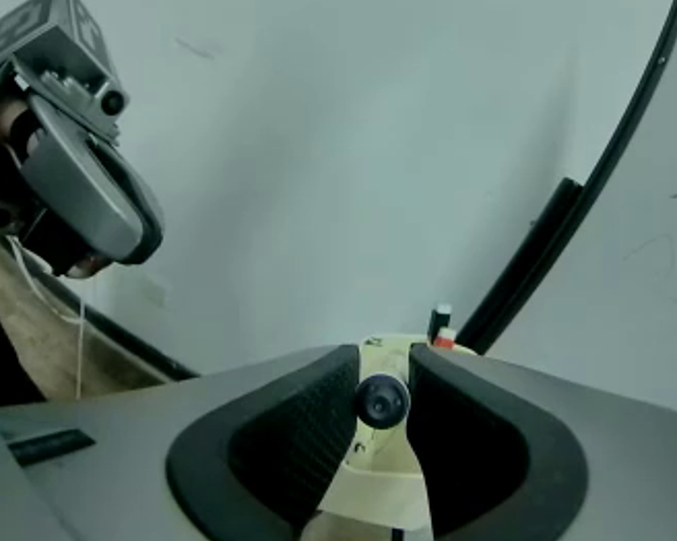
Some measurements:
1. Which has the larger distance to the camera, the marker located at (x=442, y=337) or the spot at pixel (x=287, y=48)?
spot at pixel (x=287, y=48)
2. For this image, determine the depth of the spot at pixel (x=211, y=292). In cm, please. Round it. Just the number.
84
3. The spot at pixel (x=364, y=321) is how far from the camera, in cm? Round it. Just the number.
79
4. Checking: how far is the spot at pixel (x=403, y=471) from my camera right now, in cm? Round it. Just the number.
18
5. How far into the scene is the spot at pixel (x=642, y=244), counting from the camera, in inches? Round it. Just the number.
5
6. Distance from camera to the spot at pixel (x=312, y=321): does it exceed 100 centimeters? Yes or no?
No
